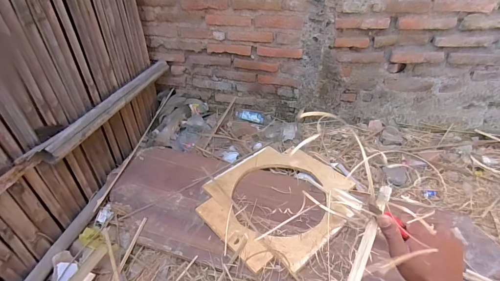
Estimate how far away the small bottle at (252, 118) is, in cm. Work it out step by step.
Endpoints: (235, 113), (265, 119)
Physical size ~ 15.3 cm
Size in pixels = sqrt((265 - 235)**2 + (119 - 113)**2) = 31 px
Focal length ~ 300 px
Depth = focal length * physical size / size in pixels = 300 * 15.3 / 31 = 148.1 cm
